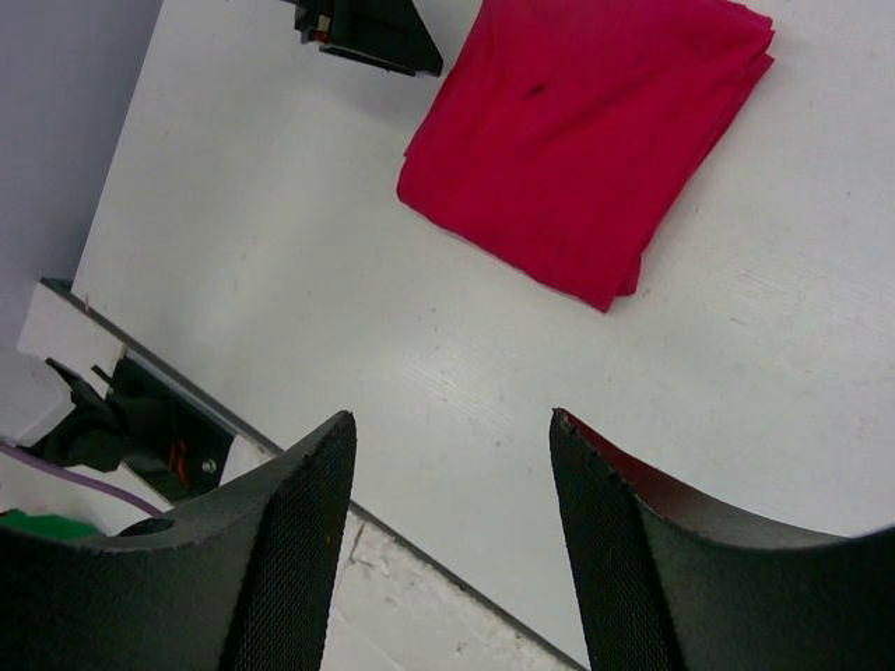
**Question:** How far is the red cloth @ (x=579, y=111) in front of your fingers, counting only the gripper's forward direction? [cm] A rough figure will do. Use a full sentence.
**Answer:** Along where the gripper points, the separation between its tips and the red cloth @ (x=579, y=111) is 29 centimetres.

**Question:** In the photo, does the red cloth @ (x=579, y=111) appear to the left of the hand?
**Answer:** no

